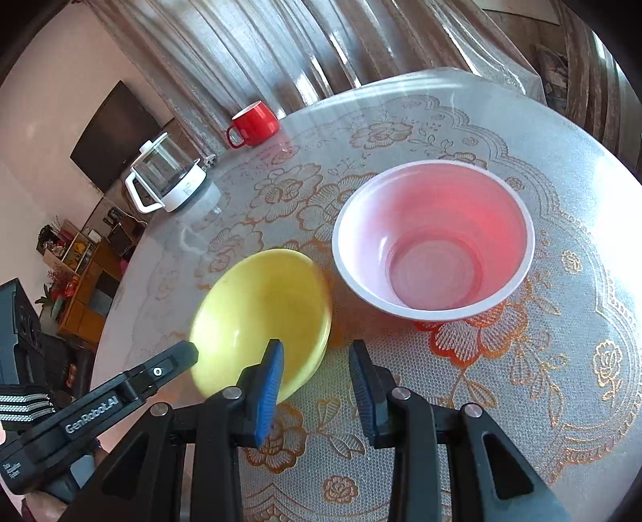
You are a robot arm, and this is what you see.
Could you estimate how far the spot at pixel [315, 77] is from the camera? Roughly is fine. The spot at pixel [315, 77] sits about 118cm away.
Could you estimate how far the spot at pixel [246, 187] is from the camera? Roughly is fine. The spot at pixel [246, 187] sits about 37cm away.
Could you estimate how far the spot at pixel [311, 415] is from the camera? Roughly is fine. The spot at pixel [311, 415] sits about 14cm away.
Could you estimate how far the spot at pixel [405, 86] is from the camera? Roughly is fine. The spot at pixel [405, 86] sits about 38cm away.
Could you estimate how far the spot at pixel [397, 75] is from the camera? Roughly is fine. The spot at pixel [397, 75] sits about 105cm away.
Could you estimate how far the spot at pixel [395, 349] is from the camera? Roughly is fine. The spot at pixel [395, 349] sits about 14cm away.
